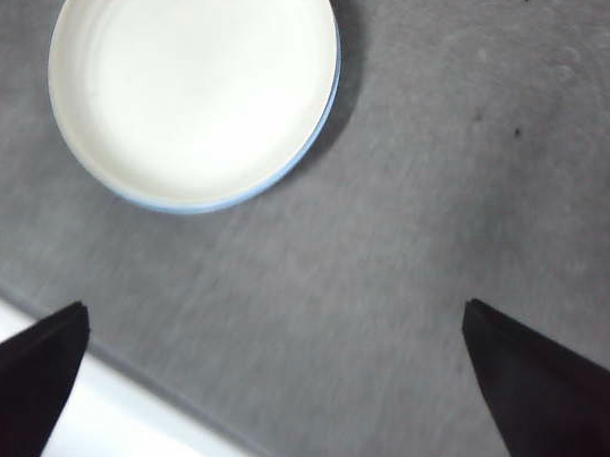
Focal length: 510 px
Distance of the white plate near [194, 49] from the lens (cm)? Around 37.0cm.
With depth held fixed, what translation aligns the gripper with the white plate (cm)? 5.9cm left, 3.6cm up.
